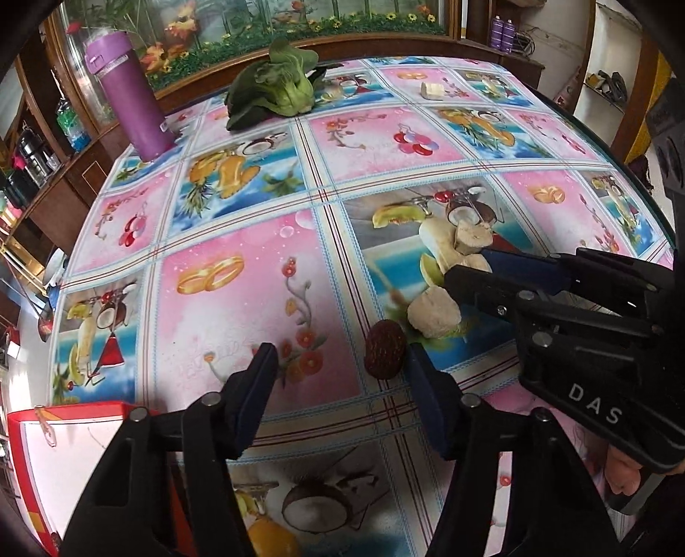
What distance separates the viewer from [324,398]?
11.8 cm

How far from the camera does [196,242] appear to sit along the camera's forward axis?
0.177m

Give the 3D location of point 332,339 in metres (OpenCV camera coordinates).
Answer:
(-0.004, 0.030, 0.134)

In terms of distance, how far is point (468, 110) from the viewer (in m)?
0.259

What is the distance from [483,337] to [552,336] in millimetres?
65

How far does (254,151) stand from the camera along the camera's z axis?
0.232m

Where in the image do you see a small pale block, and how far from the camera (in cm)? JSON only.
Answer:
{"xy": [433, 91], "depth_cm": 26.0}

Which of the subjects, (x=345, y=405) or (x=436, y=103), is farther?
(x=436, y=103)

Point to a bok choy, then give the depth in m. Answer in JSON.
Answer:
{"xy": [274, 90], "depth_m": 0.228}

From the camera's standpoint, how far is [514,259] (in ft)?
0.389

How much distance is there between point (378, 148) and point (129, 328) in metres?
0.253

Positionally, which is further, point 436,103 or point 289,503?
point 436,103

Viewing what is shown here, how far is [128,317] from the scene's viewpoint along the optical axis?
15.1 cm

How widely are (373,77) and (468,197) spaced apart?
0.957 ft

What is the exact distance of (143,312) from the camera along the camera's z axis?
0.152 meters

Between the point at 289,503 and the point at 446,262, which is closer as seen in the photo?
the point at 289,503

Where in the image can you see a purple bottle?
[129, 99]

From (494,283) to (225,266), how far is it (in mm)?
156

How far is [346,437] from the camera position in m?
0.108

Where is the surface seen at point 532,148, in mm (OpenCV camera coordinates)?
(221, -154, 213)
